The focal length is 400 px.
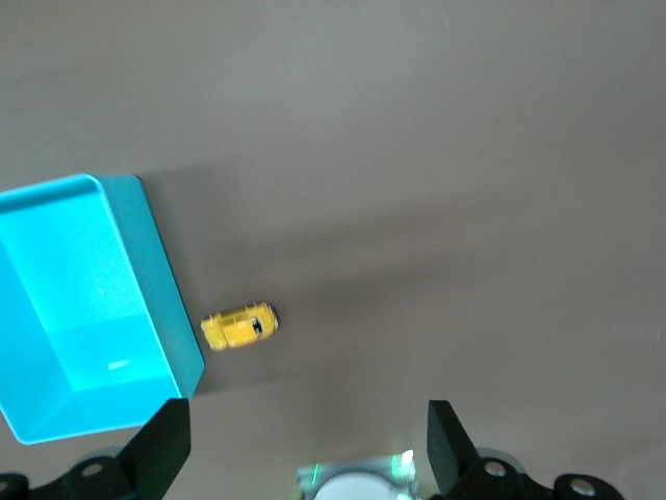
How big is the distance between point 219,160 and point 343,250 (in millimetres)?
203

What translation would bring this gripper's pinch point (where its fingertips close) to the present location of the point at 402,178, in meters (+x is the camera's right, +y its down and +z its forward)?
(0.096, -0.161, 0.360)

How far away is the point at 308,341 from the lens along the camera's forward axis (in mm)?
600

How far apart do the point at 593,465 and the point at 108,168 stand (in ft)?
2.832

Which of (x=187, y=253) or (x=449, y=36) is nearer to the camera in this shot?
(x=449, y=36)

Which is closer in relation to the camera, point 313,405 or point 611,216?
point 611,216

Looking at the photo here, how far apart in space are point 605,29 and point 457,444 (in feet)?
1.799

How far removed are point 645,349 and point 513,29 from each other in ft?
1.600

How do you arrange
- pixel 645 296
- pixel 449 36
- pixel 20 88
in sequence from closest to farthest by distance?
pixel 449 36 < pixel 20 88 < pixel 645 296

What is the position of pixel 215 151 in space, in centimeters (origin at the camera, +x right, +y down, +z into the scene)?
(-15.6, -13.3, 52.1)

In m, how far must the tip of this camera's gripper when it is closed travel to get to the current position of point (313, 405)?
0.502

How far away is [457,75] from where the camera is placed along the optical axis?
486 millimetres

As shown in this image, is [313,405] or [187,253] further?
[313,405]

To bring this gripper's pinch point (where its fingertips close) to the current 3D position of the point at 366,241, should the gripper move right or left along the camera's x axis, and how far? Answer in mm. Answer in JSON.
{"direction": "right", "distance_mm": 52}

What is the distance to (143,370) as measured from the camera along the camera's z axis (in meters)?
0.620

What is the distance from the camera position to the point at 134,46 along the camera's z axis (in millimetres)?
486

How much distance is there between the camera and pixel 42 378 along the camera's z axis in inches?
22.77

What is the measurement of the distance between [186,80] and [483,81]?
1.195 ft

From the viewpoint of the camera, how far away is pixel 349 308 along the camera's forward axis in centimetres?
58.2

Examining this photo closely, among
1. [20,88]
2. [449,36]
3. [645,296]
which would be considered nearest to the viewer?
[449,36]

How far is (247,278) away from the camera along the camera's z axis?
1.881ft

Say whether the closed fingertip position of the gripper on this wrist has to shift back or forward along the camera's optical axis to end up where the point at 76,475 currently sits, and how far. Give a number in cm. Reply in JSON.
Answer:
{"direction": "back", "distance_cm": 6.4}

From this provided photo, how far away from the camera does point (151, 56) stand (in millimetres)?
489

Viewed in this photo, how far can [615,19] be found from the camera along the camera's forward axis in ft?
1.523

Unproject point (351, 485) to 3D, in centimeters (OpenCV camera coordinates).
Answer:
(2.4, 37.3, 64.7)

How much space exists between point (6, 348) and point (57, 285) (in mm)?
99

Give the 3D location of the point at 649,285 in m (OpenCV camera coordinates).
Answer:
(0.438, 0.044, 0.559)
